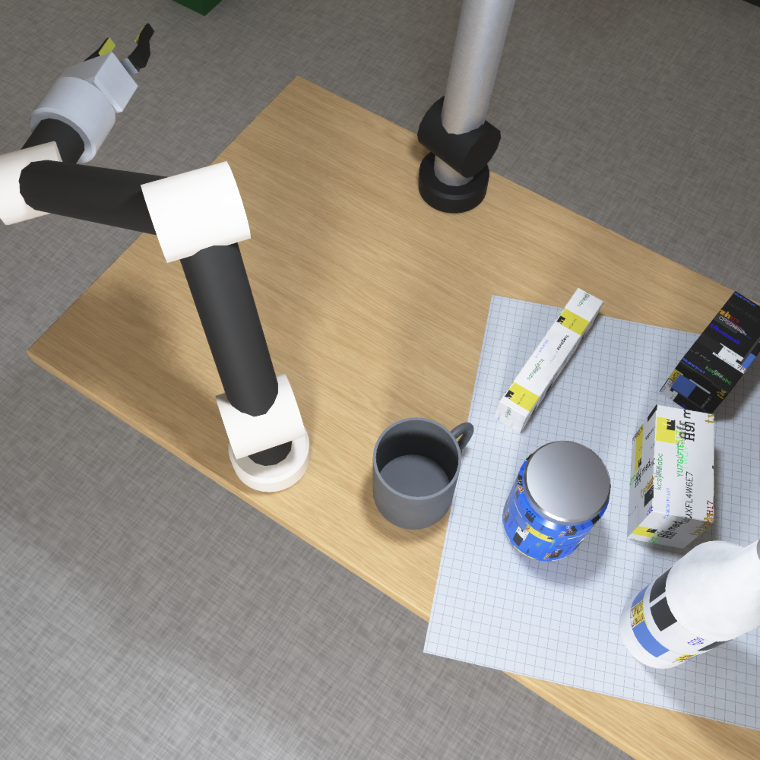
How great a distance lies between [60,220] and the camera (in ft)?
6.256

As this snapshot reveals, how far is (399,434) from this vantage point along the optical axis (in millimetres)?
871

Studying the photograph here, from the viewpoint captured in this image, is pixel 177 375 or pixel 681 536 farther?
pixel 177 375

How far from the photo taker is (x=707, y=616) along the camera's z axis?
2.176 ft

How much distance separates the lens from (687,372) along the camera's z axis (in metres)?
0.910

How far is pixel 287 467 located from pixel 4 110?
1626 millimetres

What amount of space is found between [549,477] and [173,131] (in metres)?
1.578

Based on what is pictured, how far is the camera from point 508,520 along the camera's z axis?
2.818 ft

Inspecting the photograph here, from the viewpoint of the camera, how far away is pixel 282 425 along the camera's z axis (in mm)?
812

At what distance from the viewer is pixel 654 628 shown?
754mm

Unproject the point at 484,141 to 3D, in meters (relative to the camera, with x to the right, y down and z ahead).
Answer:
(0.125, -0.286, 0.998)

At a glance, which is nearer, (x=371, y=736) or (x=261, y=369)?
(x=261, y=369)

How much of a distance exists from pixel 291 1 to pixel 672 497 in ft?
6.252

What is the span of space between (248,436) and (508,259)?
0.437 meters

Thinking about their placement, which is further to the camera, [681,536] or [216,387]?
[216,387]

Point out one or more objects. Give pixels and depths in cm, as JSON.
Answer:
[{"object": "box", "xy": [672, 477], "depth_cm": 82.6}]

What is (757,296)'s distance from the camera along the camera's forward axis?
5.998 ft

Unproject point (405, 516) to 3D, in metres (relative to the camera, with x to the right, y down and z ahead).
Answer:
(0.026, 0.141, 0.858)
